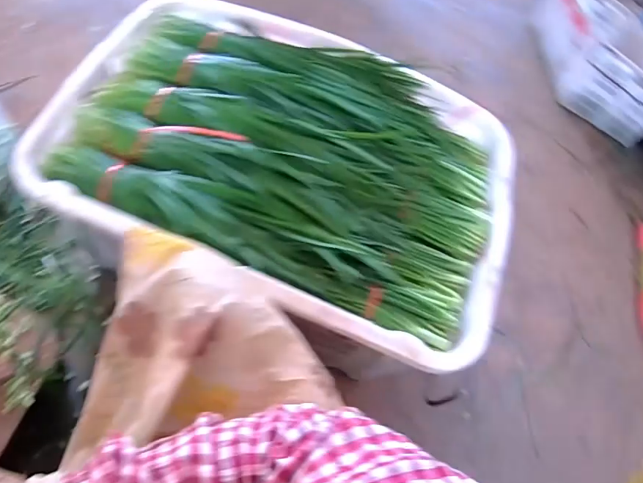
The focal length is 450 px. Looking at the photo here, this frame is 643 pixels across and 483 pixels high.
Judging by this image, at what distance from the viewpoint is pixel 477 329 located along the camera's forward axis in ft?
1.82

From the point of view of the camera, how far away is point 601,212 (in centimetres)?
126.1

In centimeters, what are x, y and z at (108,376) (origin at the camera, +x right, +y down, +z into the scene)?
(-24.0, 15.0, 45.2)

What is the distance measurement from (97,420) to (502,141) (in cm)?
73.4

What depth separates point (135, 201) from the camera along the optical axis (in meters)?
0.55

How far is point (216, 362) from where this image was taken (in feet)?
1.34

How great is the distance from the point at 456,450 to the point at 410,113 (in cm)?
62.7

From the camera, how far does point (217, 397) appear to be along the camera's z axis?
408 mm

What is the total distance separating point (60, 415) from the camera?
2.204 feet

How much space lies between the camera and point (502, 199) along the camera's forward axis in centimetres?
66.0

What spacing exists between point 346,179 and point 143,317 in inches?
12.70

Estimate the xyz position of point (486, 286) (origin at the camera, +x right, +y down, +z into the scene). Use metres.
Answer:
(0.227, 0.054, 0.587)

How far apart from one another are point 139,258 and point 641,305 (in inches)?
52.03

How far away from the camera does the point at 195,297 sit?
0.42m

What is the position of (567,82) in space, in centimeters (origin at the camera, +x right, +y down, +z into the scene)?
(95.0, -62.8, 145.5)

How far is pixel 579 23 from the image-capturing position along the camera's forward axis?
1.27 meters

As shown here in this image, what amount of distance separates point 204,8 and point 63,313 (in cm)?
63.9
